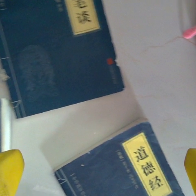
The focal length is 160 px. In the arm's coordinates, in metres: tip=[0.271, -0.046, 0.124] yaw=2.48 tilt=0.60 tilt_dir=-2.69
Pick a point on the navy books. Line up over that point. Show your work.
Navy books: pixel (58, 61)
Going straight down, the gripper lands at: (78, 133)
Offset right in the picture ≈ -0.025 m
Offset up in the picture ≈ 0.083 m
Picture right, in the arm's axes = (cos(yaw), sin(yaw)) = (cos(2.48), sin(2.48)) = (-0.789, 0.614)
Picture up, in the arm's axes = (-sin(yaw), cos(yaw)) = (-0.614, -0.789)
Move = offset right × picture right + offset up × picture up = -0.025 × (-0.789, 0.614) + 0.083 × (-0.614, -0.789) = (-0.031, -0.081) m
Goal = tip + move = (0.271, -0.046) + (-0.031, -0.081) = (0.240, -0.127) m
Distance to move = √((-0.031)² + (-0.081)²) = 0.087 m
Lined up to begin with (within 0.02 m)? 0.087 ≥ 0.02, so no
